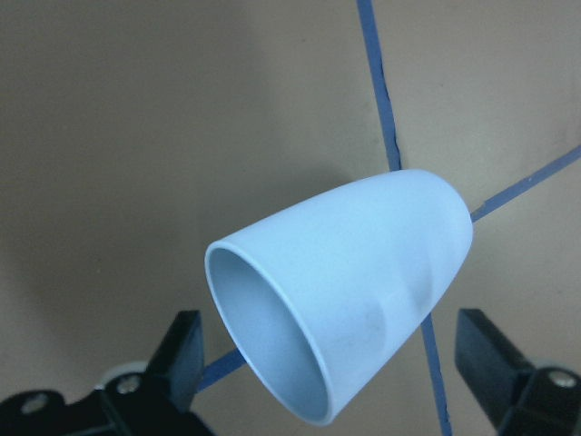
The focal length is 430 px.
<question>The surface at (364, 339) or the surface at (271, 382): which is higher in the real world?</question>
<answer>It's the surface at (364, 339).</answer>
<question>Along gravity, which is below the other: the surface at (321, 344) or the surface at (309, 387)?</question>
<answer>It's the surface at (309, 387).</answer>
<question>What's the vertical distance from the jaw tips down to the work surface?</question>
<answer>I'd estimate 57 mm.</answer>
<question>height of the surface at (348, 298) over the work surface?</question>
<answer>It's 75 mm up.</answer>
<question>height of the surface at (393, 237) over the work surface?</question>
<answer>It's 66 mm up.</answer>
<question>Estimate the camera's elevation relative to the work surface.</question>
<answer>The camera is at 182 mm.</answer>
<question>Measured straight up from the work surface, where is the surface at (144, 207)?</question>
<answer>Its height is 0 mm.</answer>
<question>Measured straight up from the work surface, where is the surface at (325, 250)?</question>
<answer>It's 65 mm up.</answer>
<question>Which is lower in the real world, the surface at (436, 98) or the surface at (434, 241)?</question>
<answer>The surface at (436, 98) is lower.</answer>
